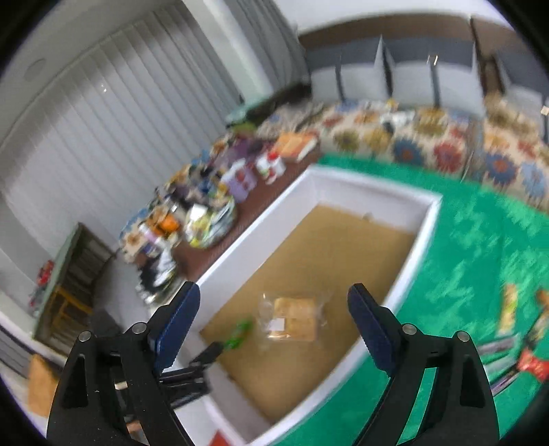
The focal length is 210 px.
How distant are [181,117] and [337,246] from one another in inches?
105.73

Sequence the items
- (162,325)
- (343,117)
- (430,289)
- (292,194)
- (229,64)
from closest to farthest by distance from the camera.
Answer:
(162,325)
(430,289)
(292,194)
(343,117)
(229,64)

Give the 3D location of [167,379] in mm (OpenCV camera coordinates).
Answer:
(-114, 168, 168)

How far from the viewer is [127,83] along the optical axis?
1650mm

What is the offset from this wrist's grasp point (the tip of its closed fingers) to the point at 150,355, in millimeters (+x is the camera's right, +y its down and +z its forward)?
(-49, 14, -68)

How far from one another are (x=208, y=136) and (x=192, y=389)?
9.671 ft

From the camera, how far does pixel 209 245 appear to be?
72.7 cm

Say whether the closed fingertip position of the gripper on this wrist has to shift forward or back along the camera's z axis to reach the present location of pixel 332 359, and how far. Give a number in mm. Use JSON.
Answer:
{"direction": "forward", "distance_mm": 166}

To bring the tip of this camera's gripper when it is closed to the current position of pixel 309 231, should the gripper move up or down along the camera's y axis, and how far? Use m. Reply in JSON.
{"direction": "up", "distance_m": 0.027}

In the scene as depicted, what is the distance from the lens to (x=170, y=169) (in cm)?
250.0

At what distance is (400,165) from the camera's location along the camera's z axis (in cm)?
50.6

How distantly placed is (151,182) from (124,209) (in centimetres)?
51.9

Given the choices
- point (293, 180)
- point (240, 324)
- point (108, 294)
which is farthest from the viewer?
point (108, 294)

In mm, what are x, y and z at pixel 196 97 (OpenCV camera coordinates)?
(-982, -1704, 2280)

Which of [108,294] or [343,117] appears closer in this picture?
[343,117]

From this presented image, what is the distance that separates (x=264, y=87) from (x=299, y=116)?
53.3cm

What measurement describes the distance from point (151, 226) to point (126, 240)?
28.2 centimetres

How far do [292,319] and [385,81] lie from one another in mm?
1313

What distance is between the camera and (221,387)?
289mm

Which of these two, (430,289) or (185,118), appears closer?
(430,289)

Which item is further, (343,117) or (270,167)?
(343,117)

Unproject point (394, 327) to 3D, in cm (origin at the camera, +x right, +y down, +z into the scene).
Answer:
(5.3, 4.4, 7.3)

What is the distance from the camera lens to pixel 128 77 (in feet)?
5.308

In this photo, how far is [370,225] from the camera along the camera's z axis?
43.6 centimetres

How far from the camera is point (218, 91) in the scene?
94.74 inches

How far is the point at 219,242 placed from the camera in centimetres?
74.4

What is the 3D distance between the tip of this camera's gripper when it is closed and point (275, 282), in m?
0.333
